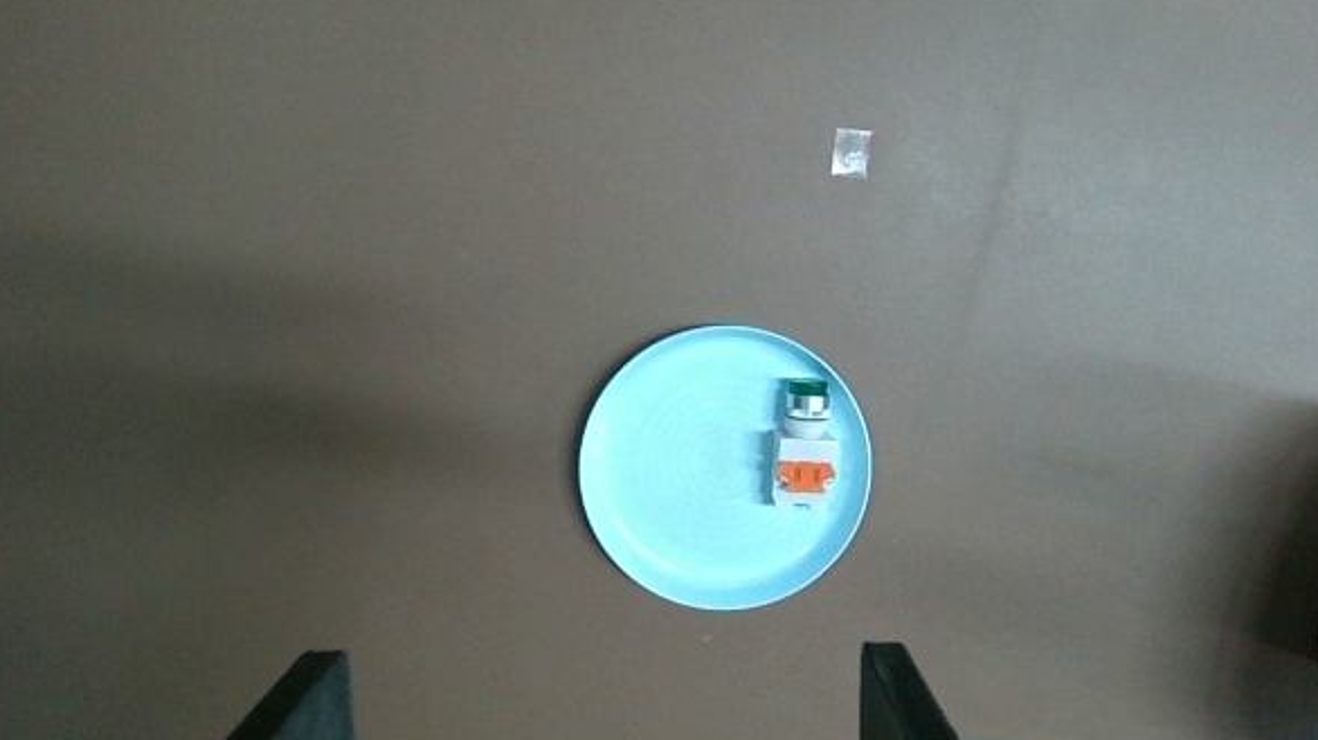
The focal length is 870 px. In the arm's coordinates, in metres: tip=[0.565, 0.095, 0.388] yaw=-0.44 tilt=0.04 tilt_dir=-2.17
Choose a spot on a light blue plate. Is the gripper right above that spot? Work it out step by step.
Light blue plate: at (671, 484)
Going straight down, the gripper lands at: (655, 353)
Offset right in the image ≈ 0.009 m
Offset up in the image ≈ -0.087 m
Image right, in the arm's axes = (cos(yaw), sin(yaw)) = (cos(-0.44), sin(-0.44)) = (0.905, -0.426)
Image up, in the arm's axes = (-sin(yaw), cos(yaw)) = (0.426, 0.905)
Move = offset right × image right + offset up × image up = 0.009 × (0.905, -0.426) + (-0.087) × (0.426, 0.905) = (-0.029, -0.083) m
Target = tip + move = (0.565, 0.095) + (-0.029, -0.083) = (0.536, 0.012) m
Distance to move = √((-0.029)² + (-0.083)²) = 0.088 m
Lined up (within 0.02 m)? 0.088 ≥ 0.02, so no
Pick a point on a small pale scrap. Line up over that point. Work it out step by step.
Small pale scrap: at (849, 154)
Going straight down, the gripper lands at: (655, 353)
Offset right in the image ≈ 0.123 m
Offset up in the image ≈ 0.122 m
Image right, in the arm's axes = (cos(yaw), sin(yaw)) = (cos(-0.44), sin(-0.44)) = (0.905, -0.426)
Image up, in the arm's axes = (-sin(yaw), cos(yaw)) = (0.426, 0.905)
Move = offset right × image right + offset up × image up = 0.123 × (0.905, -0.426) + 0.122 × (0.426, 0.905) = (0.163, 0.058) m
Target = tip + move = (0.565, 0.095) + (0.163, 0.058) = (0.728, 0.153) m
Distance to move = √(0.163² + 0.058²) = 0.173 m
Lined up to begin with (within 0.02 m)? 0.173 ≥ 0.02, so no
